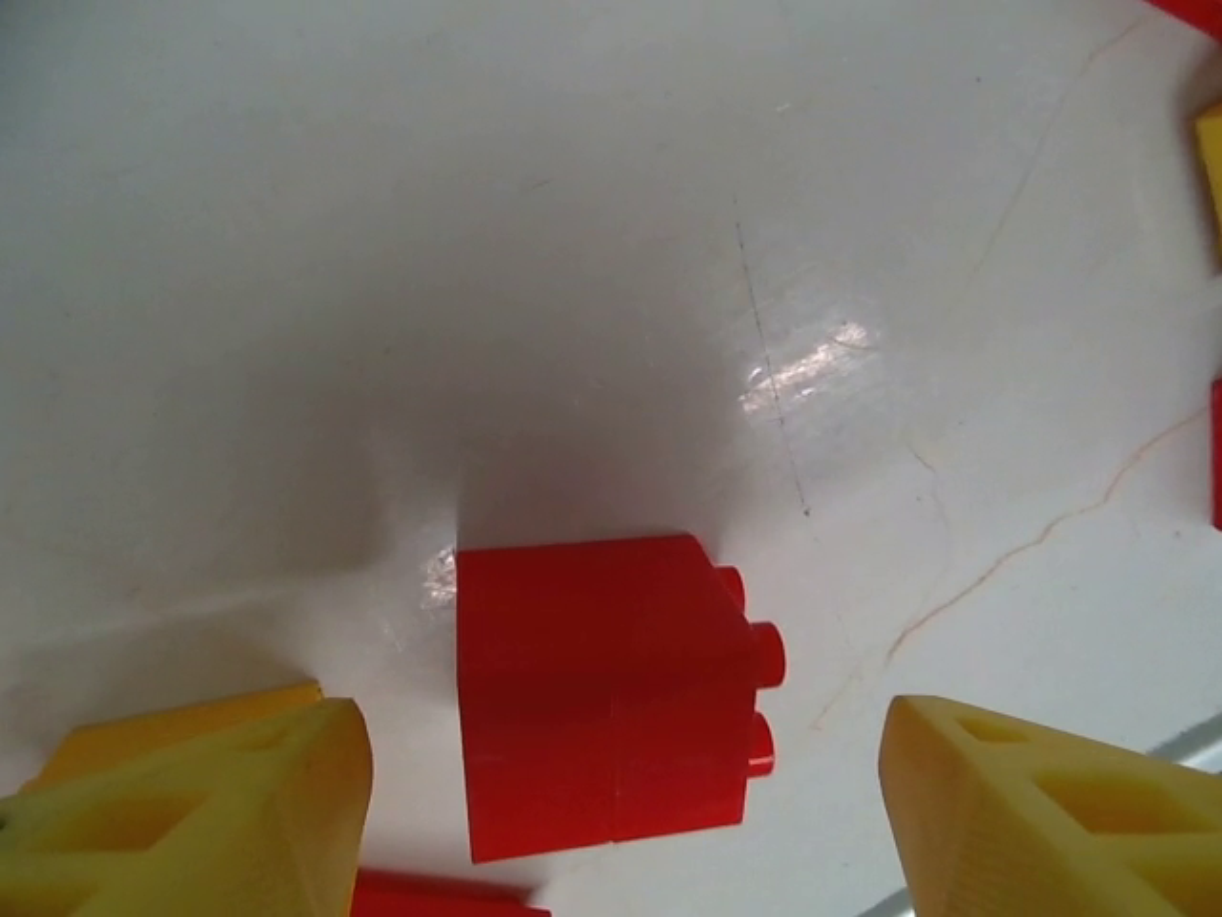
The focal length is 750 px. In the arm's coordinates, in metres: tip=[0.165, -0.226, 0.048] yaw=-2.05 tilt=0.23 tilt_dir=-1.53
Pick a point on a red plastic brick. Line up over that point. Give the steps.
Red plastic brick: at (613, 660)
Spot straight below the gripper: (622, 728)
Gap right in the image: about 0.000 m
Gap up in the image: about 0.009 m
Image right, in the arm's axes = (cos(yaw), sin(yaw)) = (cos(-2.05), sin(-2.05)) = (-0.461, -0.887)
Image up, in the arm's axes = (-sin(yaw), cos(yaw)) = (0.887, -0.461)
Move = gap right * image right + gap up * image up = 0.000 * (-0.461, -0.887) + 0.009 * (0.887, -0.461) = (0.008, -0.004) m
Goal = tip + move = (0.165, -0.226) + (0.008, -0.004) = (0.173, -0.230) m
Distance to move = sqrt(0.008^2 + (-0.004)^2) = 0.009 m
Already lined up (within 0.02 m)? 0.009 < 0.02, so yes
